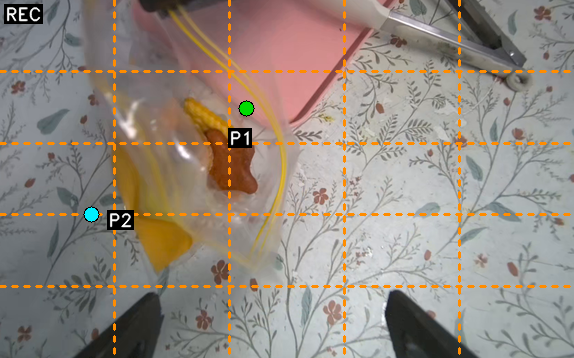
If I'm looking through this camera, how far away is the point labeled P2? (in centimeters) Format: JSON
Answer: {"value_cm": 19.2}
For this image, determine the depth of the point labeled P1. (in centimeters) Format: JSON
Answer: {"value_cm": 21.8}
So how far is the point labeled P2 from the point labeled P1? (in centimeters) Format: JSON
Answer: {"value_cm": 16.4}
